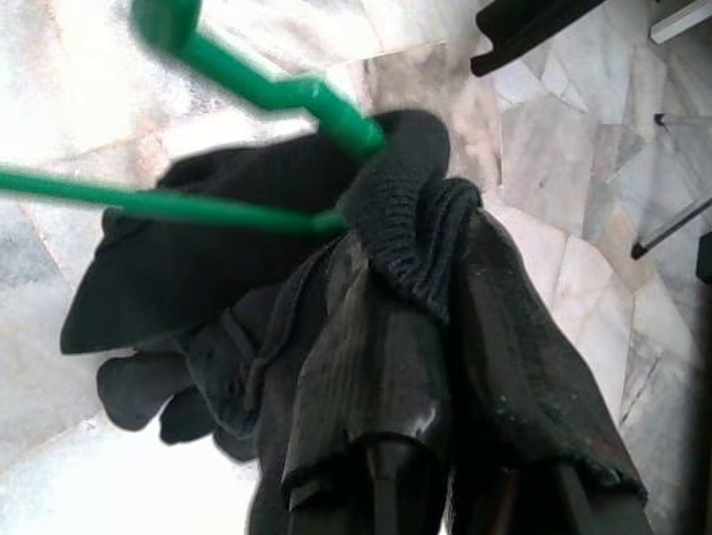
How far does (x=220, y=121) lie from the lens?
0.840m

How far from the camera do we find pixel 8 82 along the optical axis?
0.711 metres

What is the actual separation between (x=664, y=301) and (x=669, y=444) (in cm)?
32.0

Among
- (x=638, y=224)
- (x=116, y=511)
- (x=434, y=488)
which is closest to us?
(x=434, y=488)

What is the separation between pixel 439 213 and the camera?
0.080m

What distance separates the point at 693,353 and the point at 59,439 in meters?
1.333

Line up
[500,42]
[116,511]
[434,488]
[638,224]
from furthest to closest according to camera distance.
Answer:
1. [638,224]
2. [500,42]
3. [116,511]
4. [434,488]

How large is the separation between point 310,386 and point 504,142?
1.141 metres

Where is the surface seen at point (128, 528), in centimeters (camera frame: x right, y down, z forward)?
(-29.4, 33.8, 69.4)

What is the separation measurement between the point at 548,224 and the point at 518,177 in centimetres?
11.7

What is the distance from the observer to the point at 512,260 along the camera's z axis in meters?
0.080

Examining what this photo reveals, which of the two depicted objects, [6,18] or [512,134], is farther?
[512,134]

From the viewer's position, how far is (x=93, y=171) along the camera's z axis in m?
0.740

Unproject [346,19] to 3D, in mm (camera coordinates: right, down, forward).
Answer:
(-18, -450, 993)

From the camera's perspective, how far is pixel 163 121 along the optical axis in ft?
2.618

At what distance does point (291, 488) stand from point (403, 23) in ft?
3.656

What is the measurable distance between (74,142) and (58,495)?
1.507 feet

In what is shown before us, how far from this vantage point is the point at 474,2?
116.5 cm

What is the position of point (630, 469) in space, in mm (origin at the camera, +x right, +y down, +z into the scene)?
(34, 25, 69)

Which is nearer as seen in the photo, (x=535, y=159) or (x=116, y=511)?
(x=116, y=511)

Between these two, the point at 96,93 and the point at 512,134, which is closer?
the point at 96,93

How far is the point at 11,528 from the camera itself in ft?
2.069

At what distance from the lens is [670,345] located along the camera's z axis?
4.170ft
